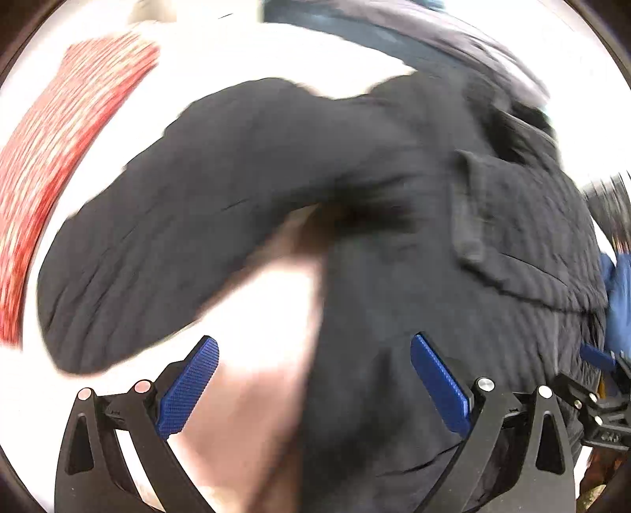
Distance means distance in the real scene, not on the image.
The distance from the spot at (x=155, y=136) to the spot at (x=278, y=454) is 36.3 cm.
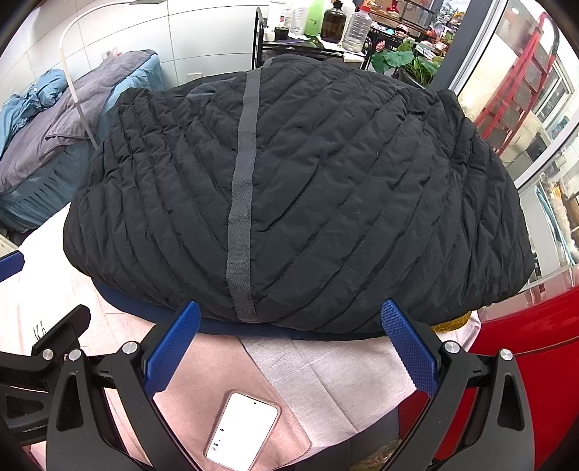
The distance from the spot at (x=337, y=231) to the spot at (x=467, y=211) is 12.8 cm.
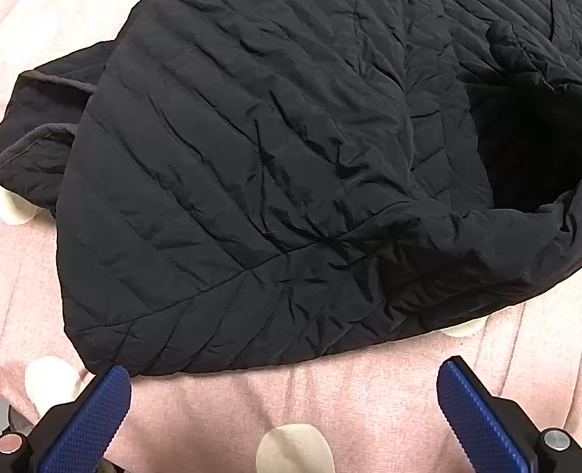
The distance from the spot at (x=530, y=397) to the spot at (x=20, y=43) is 61.5 cm.
